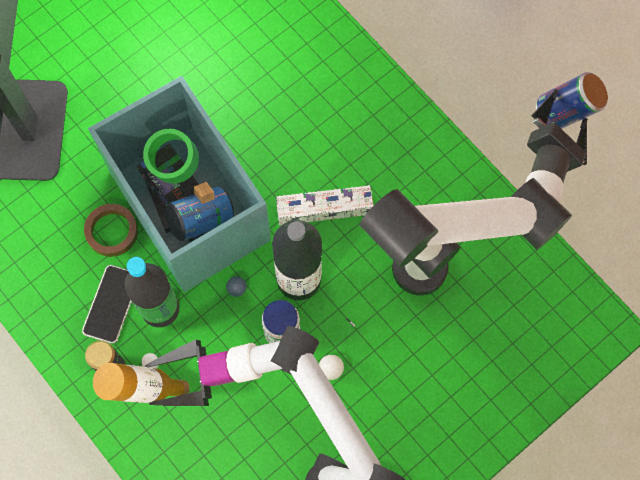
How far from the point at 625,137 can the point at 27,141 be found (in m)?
1.66

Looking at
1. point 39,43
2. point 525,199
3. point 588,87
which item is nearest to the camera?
point 525,199

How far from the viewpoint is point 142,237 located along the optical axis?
2.15 metres

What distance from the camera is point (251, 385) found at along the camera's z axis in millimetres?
2064

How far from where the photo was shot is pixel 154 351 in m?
2.08

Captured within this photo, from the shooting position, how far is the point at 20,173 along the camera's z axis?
2181 mm

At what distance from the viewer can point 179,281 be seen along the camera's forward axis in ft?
6.70

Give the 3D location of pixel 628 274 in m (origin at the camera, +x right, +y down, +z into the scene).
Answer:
(0.827, 0.092, 2.898)

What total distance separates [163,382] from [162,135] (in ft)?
1.54

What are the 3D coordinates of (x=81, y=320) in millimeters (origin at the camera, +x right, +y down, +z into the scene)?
(-463, 156, 2101)

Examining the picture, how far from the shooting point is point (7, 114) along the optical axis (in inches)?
81.82

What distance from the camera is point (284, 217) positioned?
212.3 centimetres

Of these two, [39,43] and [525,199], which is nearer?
[525,199]

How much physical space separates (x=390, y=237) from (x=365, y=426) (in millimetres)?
551

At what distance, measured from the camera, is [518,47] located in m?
3.10

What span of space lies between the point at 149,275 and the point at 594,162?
1565 mm

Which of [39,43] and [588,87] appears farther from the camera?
[39,43]

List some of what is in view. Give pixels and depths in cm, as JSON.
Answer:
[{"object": "bottle", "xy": [135, 383], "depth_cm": 177.0}, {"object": "can", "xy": [198, 214], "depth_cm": 198.5}]
